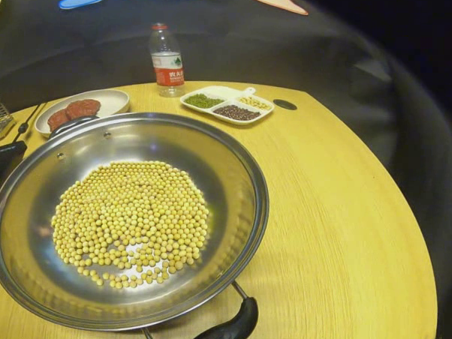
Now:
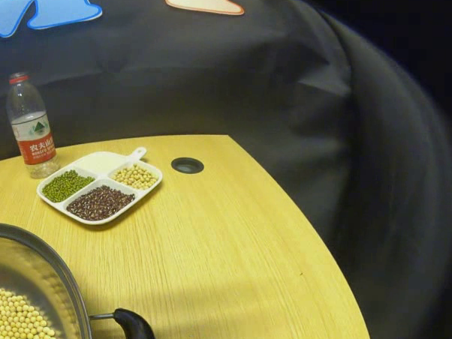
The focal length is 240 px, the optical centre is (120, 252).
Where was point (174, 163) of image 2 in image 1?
[275, 101]
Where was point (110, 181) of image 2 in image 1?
[238, 103]
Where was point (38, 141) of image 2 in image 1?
[176, 70]
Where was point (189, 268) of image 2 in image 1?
[305, 157]
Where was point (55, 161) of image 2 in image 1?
[180, 89]
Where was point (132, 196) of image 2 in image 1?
[258, 113]
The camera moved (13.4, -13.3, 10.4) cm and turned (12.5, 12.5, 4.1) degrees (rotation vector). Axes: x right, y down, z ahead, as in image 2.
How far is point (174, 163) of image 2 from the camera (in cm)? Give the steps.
Same point in image 1: (275, 101)
Lens distortion: too large to triangulate
Estimated depth ~ 37.5 cm
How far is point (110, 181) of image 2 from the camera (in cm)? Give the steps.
Same point in image 1: (238, 103)
Lens distortion: too large to triangulate
Estimated depth ~ 32.5 cm
